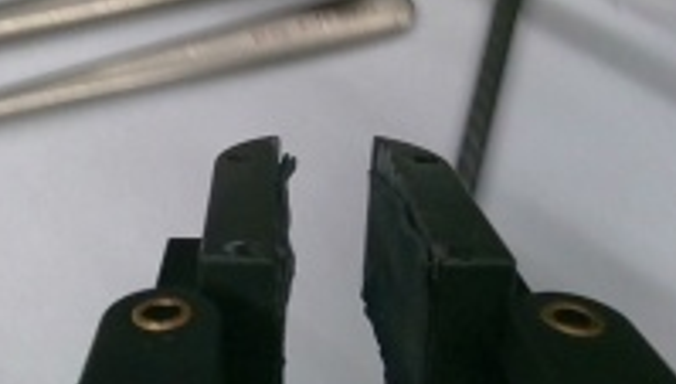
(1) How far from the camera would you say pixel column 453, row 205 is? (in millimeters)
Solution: 84 millimeters from the camera.
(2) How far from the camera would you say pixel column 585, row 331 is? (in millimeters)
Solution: 70 millimeters from the camera.
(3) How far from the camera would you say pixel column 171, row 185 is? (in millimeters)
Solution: 160 millimeters from the camera.
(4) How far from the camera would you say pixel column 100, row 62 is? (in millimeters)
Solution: 168 millimeters from the camera.
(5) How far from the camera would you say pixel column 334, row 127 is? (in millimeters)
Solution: 164 millimeters from the camera.
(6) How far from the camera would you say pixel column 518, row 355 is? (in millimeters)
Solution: 70 millimeters from the camera.
